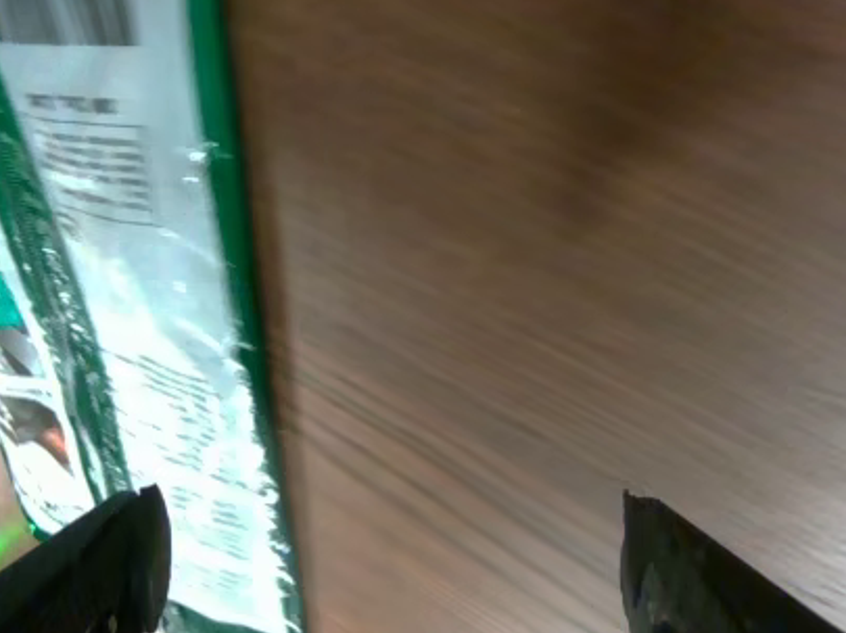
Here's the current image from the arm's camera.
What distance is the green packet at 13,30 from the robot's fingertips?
Roughly 13.6 cm.
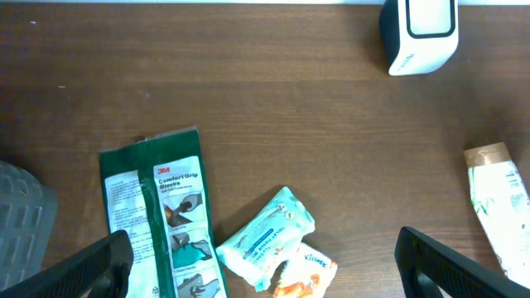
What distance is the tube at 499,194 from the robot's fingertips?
Roughly 40.5 cm.
